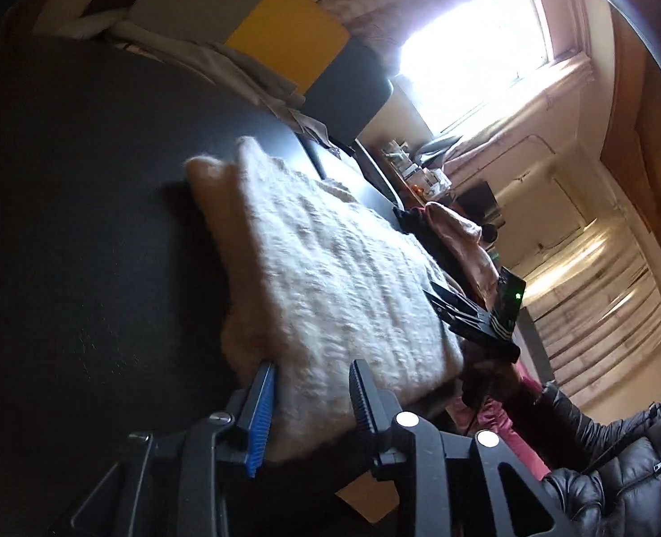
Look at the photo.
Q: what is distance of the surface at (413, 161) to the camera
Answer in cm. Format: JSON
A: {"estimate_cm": 174.1}
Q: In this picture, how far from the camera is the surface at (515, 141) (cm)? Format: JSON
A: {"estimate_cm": 166.7}
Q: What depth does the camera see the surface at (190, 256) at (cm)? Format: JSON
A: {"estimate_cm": 14.7}
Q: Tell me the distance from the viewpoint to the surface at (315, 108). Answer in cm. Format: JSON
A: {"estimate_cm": 97.3}
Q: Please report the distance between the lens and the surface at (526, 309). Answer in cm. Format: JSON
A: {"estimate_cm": 254.6}
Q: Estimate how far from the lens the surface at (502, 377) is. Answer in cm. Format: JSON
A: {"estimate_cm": 30.9}
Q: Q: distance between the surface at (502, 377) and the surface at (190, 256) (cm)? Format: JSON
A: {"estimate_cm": 39.4}
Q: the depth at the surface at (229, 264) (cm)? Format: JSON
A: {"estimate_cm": 15.7}
